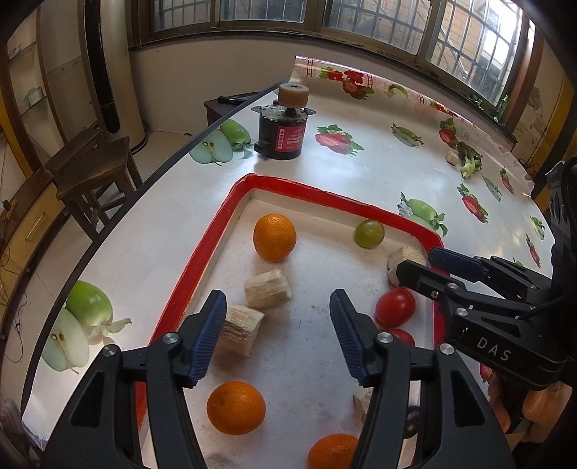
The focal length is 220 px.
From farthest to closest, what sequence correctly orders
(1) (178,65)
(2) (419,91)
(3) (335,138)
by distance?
(1) (178,65) > (2) (419,91) > (3) (335,138)

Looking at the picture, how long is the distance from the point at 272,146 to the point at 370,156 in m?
0.150

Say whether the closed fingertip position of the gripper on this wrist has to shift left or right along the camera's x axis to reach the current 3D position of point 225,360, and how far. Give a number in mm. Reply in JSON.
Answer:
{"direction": "left", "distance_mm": 35}

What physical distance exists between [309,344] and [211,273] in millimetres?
92

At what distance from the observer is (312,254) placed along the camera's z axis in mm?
187

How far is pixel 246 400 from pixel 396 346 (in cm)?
8.4

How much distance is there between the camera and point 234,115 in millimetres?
269

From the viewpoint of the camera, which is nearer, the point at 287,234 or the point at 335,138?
the point at 287,234

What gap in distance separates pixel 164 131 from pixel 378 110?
1.841m

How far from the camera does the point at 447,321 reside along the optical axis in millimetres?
81

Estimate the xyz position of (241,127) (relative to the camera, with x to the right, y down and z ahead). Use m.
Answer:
(-0.047, -0.146, 0.269)

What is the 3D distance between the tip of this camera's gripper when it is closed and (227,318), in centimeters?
3.4

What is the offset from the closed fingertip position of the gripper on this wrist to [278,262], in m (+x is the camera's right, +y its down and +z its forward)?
(0.001, -0.014, 0.049)

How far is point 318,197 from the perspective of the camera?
195mm

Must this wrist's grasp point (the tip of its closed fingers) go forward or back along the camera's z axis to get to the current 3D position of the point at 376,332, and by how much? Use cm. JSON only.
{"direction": "back", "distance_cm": 5.2}

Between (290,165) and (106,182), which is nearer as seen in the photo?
(290,165)

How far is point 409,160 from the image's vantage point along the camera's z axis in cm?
30.8

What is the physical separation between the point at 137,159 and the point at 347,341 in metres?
1.856

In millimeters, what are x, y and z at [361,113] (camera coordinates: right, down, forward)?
(178, -259, 392)

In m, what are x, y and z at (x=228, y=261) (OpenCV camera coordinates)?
(-0.040, 0.020, 0.177)

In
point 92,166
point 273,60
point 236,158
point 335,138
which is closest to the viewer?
point 236,158

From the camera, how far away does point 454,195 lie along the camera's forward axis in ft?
0.895

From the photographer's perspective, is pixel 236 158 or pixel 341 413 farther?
pixel 236 158

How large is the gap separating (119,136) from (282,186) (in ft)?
5.780

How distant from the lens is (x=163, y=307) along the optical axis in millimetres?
147

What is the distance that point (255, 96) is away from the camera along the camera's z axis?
14.00 inches

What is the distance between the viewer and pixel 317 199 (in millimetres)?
197
